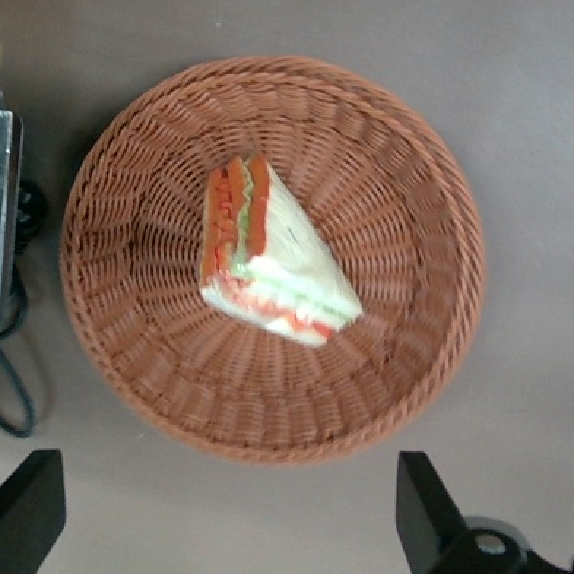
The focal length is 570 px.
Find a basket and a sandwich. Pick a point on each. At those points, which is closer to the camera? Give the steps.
Basket: pixel (419, 212), depth: about 39.8 cm
Sandwich: pixel (272, 257), depth: about 31.0 cm
Compare the depths: 31.0 < 39.8
Closer to the camera: sandwich
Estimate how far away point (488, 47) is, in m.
0.383
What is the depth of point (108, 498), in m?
0.522
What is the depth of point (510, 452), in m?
0.474
